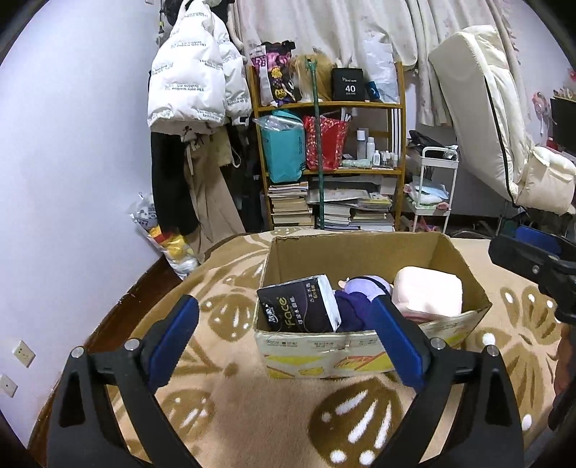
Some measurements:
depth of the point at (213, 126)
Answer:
Around 81.4 cm.
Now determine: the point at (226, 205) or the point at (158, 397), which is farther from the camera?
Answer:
The point at (226, 205).
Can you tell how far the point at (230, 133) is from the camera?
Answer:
Around 101.9 cm.
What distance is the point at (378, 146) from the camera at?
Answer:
Around 109.4 cm.
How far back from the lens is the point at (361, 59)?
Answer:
Around 75.9 cm.
